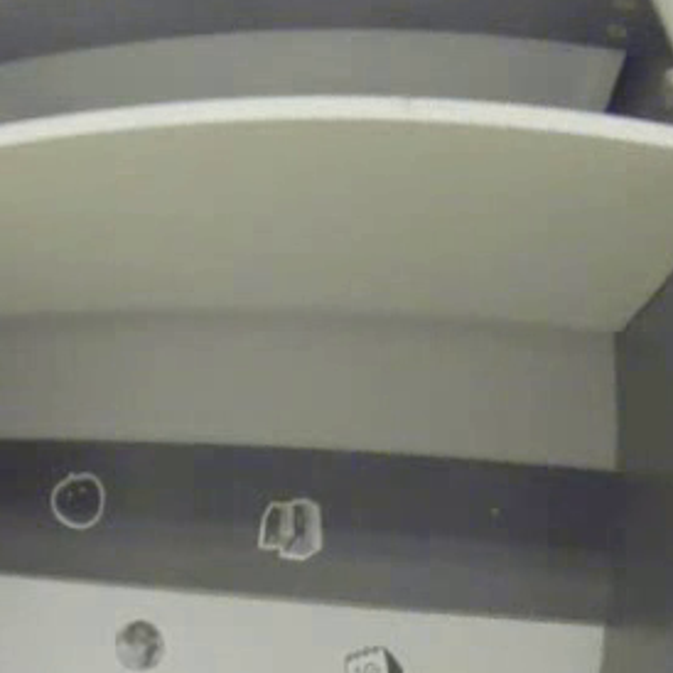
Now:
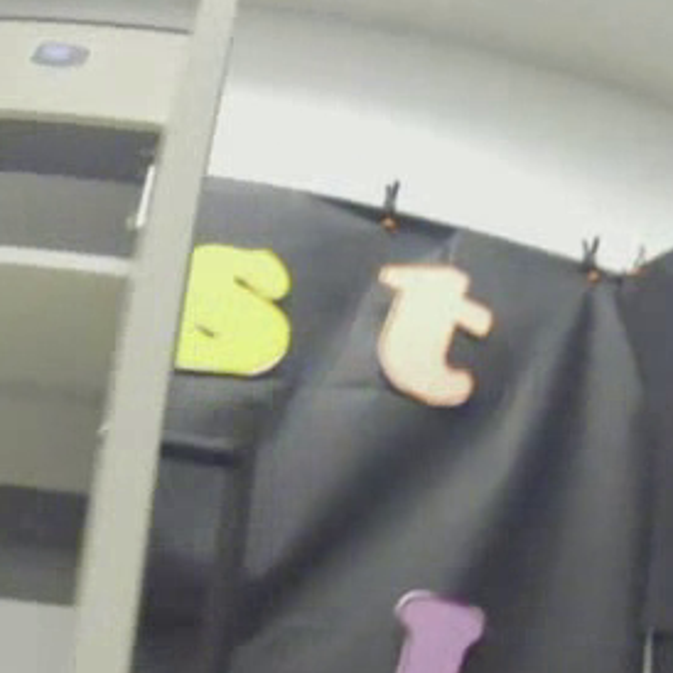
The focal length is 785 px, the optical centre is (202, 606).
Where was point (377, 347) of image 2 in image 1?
out of view
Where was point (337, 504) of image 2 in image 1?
out of view
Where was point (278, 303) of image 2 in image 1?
out of view
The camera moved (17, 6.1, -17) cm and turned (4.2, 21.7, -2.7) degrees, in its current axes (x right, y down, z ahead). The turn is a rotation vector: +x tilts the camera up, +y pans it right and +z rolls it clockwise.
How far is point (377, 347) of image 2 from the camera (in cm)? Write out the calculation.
Same point in image 1: out of view, so can't triangulate
Depth ≈ 106.0 cm
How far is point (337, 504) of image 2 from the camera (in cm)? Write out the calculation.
Same point in image 1: out of view, so can't triangulate
Depth ≈ 100.9 cm
